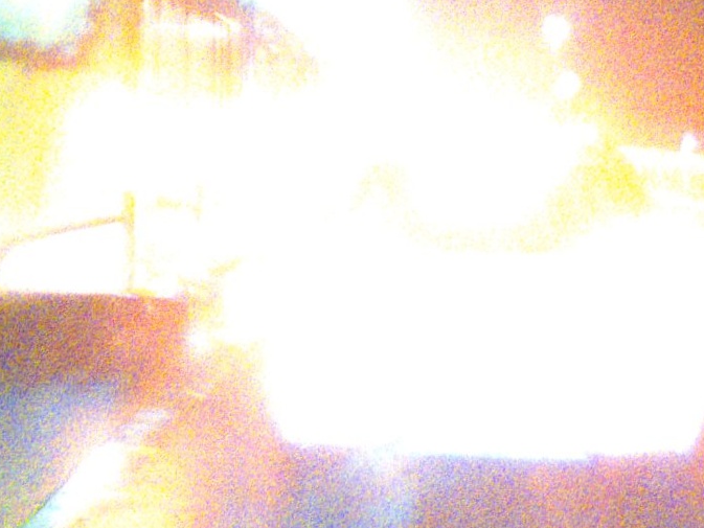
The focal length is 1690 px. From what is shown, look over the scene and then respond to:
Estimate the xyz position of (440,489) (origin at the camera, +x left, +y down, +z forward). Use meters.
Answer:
(-0.33, 0.78, 6.23)

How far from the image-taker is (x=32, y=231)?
10.6m

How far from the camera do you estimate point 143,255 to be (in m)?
10.8

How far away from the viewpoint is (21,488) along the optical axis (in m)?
10.7

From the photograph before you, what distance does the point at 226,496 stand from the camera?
719cm

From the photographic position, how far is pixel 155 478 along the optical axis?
7428 mm

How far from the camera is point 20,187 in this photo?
34.7 ft

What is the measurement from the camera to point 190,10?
1290 centimetres

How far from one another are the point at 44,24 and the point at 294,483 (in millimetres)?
4991

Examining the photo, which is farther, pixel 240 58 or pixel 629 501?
pixel 240 58

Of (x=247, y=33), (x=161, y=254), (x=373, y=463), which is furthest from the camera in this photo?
(x=247, y=33)

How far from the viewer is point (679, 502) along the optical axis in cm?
627

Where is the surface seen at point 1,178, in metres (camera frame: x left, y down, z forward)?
(2.15, -0.51, 10.57)

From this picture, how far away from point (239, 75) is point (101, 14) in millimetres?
7156

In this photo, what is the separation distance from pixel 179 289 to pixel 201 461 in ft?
18.8

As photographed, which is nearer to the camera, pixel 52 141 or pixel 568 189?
pixel 568 189

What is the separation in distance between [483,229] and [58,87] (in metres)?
4.91

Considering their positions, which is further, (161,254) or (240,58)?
(240,58)

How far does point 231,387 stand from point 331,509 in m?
3.67

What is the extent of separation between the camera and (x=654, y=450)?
6209mm

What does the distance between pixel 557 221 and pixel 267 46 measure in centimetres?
1207

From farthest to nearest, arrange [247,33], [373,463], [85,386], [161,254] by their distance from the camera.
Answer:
[247,33]
[161,254]
[85,386]
[373,463]

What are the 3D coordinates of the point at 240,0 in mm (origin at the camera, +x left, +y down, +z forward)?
(1186, -2650, 17801)
